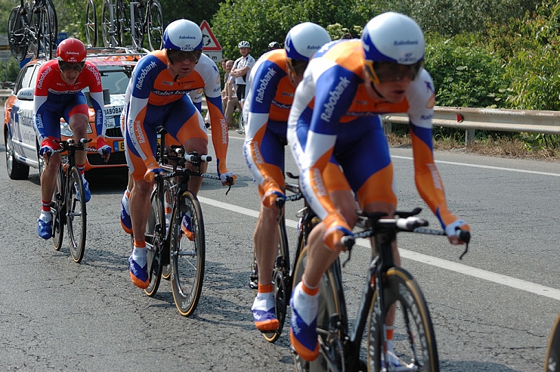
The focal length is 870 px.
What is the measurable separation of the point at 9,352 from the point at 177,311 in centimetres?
124

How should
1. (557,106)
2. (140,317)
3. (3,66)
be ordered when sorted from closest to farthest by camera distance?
1. (140,317)
2. (557,106)
3. (3,66)

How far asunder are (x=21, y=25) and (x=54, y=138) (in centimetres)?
1173

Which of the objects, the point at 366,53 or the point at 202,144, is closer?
the point at 366,53

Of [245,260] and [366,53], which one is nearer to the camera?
[366,53]

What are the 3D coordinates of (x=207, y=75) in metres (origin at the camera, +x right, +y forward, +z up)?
(-0.55, 6.59, 0.83)

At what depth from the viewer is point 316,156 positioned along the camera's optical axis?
12.6 ft

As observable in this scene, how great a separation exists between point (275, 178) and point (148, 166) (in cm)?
129

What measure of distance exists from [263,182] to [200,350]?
112 cm

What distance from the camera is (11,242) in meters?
8.86

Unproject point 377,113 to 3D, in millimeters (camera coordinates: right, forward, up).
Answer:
(455, 4079, 340)

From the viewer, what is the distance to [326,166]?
4.11m

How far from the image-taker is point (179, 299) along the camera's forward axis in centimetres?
612

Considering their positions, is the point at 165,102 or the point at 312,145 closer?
the point at 312,145

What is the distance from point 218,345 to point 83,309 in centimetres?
138

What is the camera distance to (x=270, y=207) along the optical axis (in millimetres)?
4820

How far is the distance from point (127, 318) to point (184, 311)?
0.39m

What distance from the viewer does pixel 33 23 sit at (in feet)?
60.0

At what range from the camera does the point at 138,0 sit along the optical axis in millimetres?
19515

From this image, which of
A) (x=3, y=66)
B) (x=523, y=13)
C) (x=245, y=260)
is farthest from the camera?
(x=3, y=66)

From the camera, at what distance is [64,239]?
9.04 metres

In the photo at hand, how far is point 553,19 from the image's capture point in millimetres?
17072

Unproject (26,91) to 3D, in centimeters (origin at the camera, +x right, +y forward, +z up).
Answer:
(-357, 1233, 133)
